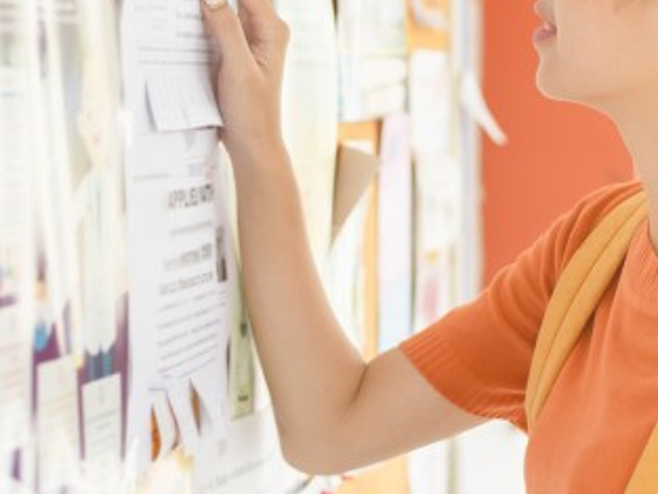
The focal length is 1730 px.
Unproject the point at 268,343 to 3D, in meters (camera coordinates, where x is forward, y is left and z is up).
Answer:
(1.66, 0.06, -0.09)

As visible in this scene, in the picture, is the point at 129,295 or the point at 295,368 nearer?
the point at 129,295

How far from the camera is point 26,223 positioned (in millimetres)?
1168

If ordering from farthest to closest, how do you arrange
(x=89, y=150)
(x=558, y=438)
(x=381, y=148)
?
(x=381, y=148) > (x=558, y=438) > (x=89, y=150)

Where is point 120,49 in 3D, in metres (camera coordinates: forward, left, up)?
(1.33, 0.16, 0.15)

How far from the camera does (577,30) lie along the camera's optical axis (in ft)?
4.95

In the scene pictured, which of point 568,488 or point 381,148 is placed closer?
point 568,488

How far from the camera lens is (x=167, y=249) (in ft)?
4.76

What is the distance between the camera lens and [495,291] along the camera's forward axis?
1.71 meters

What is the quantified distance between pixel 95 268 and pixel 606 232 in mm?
542

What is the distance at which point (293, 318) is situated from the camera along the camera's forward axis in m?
1.64

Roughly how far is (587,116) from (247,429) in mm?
1669

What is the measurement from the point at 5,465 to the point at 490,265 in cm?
233

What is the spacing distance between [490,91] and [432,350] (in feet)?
5.36

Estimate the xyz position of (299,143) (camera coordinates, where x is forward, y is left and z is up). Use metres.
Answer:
(1.80, 0.03, 0.11)

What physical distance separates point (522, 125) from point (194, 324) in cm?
183

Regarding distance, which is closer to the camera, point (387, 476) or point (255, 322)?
point (255, 322)

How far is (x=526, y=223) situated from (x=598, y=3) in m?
1.81

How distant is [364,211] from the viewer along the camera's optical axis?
7.09 feet

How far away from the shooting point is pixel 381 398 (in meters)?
1.69

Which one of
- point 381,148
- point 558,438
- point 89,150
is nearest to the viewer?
point 89,150

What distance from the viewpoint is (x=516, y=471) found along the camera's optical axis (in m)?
3.95

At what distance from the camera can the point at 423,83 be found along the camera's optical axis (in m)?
2.51
